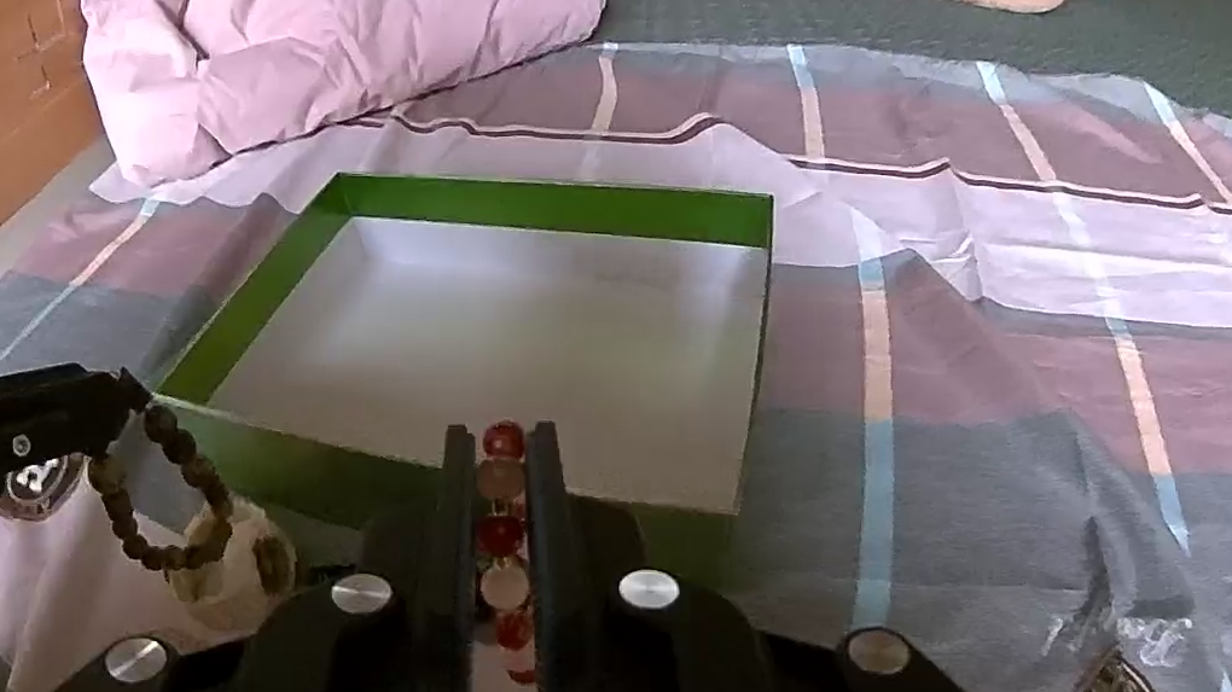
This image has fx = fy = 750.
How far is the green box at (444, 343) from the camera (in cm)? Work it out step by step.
Actual span ~ 29.1 cm
Edge pixels: (219, 310), (755, 390)
Apparent span = sqrt((755 - 219)**2 + (390 - 310)**2) = 542 px
Distance = focal length * actual span / apparent span = 750 * 29.1 / 542 = 40.3 cm
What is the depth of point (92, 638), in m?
0.291
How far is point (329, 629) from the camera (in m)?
0.067
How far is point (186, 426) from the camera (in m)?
0.332
